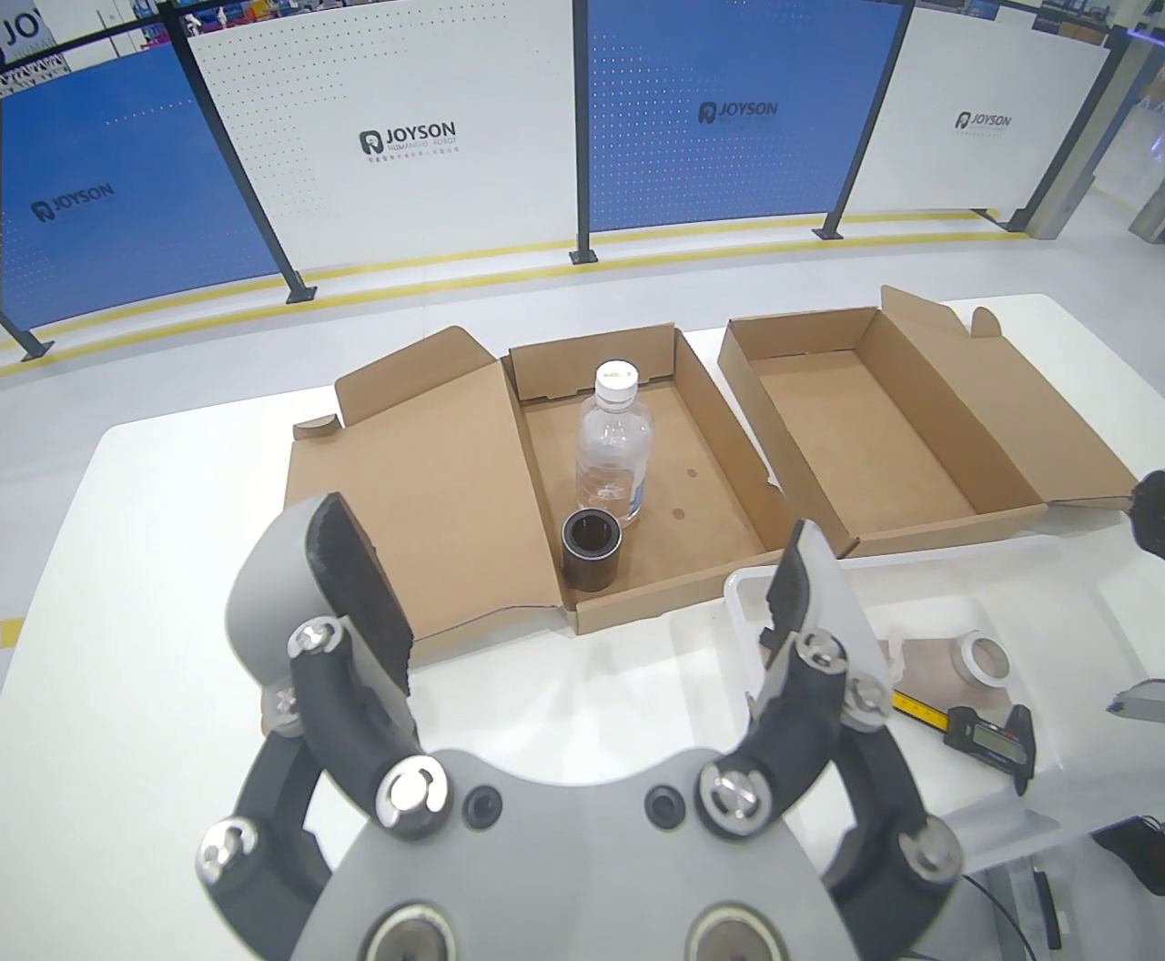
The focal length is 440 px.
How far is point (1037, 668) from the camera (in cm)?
36.1
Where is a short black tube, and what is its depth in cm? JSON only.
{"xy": [592, 551], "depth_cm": 35.7}
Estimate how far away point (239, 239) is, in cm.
196.7
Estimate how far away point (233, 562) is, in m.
0.435
